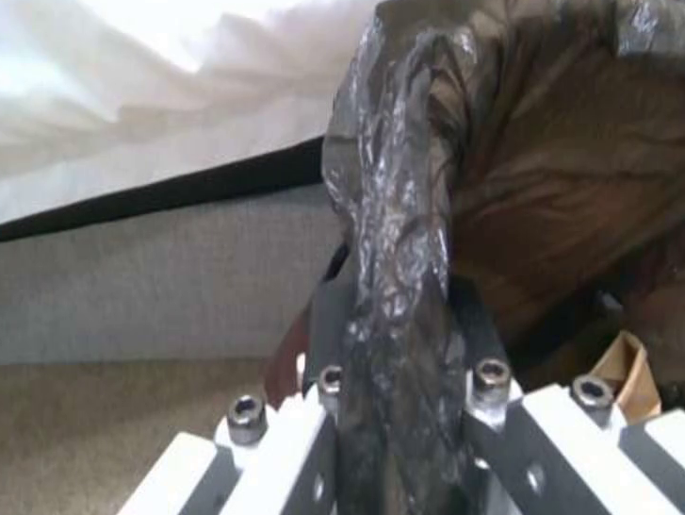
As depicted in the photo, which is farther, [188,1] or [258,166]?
[258,166]

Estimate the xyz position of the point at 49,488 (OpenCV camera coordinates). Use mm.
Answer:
(-250, 148, 392)

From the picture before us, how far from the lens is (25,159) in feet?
0.80

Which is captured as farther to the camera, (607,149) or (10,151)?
(10,151)

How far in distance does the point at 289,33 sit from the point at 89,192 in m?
0.14

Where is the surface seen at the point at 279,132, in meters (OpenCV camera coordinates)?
(-0.038, -0.057, 0.279)

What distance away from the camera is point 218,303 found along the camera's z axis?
0.42 meters

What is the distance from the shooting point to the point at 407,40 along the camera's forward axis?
12.6 cm

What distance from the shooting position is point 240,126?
0.885 ft

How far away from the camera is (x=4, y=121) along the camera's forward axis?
0.748 ft

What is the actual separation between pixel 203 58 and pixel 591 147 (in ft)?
0.62

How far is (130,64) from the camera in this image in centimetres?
23.4

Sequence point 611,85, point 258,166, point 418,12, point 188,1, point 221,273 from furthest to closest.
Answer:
1. point 221,273
2. point 258,166
3. point 188,1
4. point 611,85
5. point 418,12

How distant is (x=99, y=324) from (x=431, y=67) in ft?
1.29

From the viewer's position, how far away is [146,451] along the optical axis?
41.7cm

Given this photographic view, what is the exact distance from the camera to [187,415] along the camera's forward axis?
0.44 m

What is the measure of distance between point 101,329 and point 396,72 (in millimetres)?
392
